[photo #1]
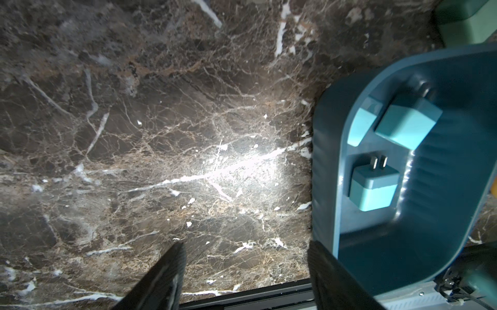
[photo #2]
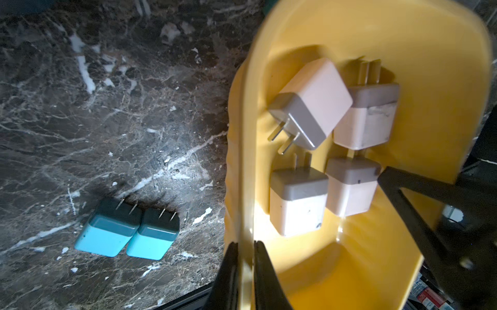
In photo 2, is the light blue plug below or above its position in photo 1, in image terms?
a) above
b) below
b
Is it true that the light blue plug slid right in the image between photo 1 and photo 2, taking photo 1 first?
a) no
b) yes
a
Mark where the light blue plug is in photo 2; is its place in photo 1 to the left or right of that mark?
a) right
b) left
a
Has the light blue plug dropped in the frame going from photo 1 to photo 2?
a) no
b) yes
b
